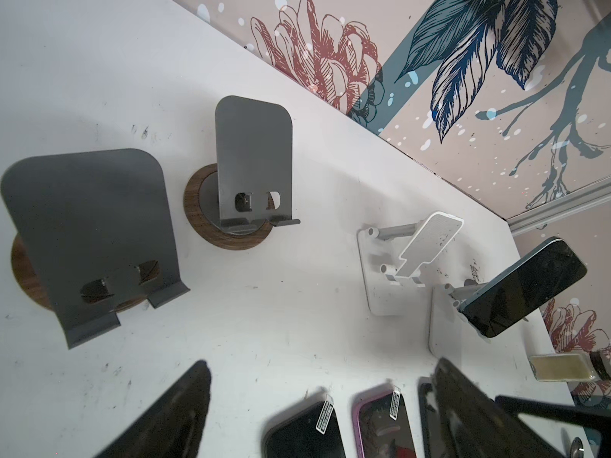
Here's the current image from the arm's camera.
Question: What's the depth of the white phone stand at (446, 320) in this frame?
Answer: 38.7 centimeters

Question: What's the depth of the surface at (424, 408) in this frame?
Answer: 30.5 centimeters

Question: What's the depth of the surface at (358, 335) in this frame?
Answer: 30.1 centimeters

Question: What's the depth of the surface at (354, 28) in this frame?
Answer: 40.1 centimeters

